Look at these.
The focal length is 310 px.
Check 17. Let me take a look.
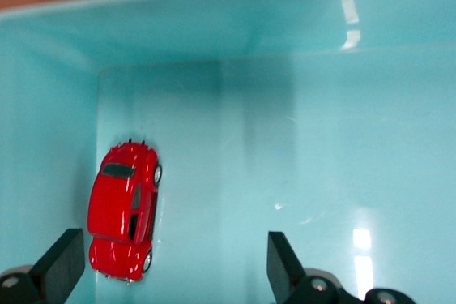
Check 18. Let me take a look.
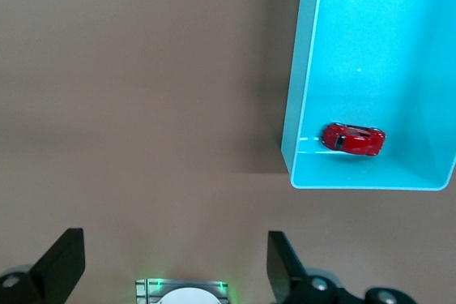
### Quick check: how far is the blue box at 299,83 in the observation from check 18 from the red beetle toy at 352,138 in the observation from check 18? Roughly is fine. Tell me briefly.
It comes to 15 centimetres.

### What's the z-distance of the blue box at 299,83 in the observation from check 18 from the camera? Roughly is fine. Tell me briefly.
Looks like 44 centimetres.

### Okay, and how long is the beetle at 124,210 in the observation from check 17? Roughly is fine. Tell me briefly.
Estimated 11 centimetres.

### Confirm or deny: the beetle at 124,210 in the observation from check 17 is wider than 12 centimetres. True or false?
false

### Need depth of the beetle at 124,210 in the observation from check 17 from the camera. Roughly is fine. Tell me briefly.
It's about 22 centimetres away.

